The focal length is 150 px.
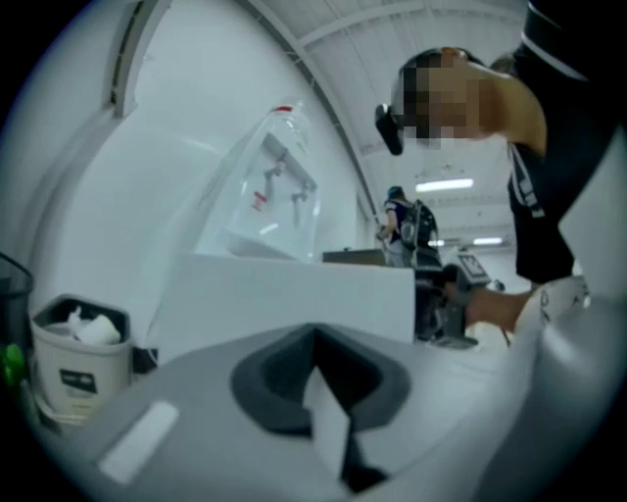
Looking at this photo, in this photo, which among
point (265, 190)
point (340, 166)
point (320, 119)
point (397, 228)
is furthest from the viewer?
point (340, 166)

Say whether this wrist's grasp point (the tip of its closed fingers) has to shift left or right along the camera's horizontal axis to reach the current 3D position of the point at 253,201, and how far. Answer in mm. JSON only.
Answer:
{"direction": "left", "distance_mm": 147}

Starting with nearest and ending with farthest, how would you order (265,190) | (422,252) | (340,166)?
(265,190) < (422,252) < (340,166)

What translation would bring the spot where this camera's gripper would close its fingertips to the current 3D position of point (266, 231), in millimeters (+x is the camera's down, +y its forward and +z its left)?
(-100, 231, 122)

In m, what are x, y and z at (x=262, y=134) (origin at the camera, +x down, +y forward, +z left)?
(-0.290, 0.299, 0.131)

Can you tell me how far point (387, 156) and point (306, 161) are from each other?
8.837ft

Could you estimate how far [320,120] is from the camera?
4.777 feet

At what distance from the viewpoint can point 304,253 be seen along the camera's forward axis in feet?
1.397

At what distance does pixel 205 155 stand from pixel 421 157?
10.457 ft

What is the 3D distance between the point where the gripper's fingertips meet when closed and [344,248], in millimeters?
1485

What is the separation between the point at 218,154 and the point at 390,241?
1355 mm

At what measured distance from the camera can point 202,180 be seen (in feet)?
1.482

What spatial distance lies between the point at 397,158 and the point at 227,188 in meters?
3.082

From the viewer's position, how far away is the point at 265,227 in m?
0.339

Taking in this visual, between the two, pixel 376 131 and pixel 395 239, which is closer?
pixel 395 239

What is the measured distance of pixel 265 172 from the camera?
1.120 feet

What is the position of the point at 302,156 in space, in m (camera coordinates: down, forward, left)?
(-0.306, 0.426, 0.040)

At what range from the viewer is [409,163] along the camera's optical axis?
2.283m

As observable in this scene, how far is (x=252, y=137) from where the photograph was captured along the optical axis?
0.917 ft

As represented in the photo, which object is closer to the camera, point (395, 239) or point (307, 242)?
point (307, 242)

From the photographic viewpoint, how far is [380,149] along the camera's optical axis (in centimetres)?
206.9

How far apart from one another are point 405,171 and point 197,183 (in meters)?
3.319

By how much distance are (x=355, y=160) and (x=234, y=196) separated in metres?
2.839

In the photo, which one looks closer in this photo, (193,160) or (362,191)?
(193,160)

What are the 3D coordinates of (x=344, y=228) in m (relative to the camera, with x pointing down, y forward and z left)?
(-0.268, 1.718, -0.351)

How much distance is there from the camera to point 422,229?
1.029 m
